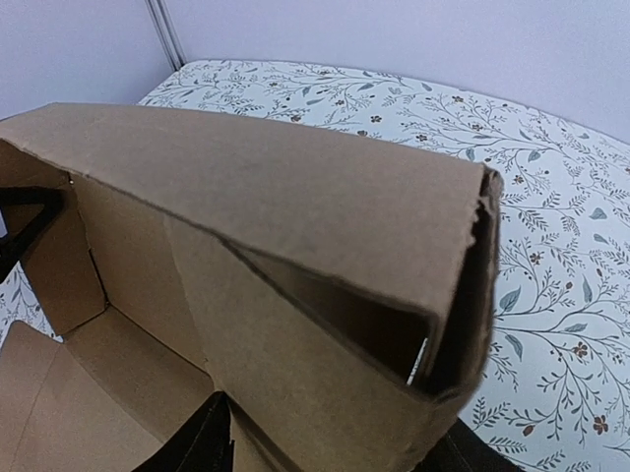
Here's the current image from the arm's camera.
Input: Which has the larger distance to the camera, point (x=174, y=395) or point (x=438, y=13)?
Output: Point (x=438, y=13)
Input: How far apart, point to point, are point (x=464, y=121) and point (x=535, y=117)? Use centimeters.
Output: 13.4 centimetres
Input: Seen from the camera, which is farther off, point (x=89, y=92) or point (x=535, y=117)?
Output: Point (x=89, y=92)
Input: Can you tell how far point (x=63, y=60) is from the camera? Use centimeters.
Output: 45.8 centimetres
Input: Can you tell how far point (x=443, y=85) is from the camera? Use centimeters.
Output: 49.4 centimetres
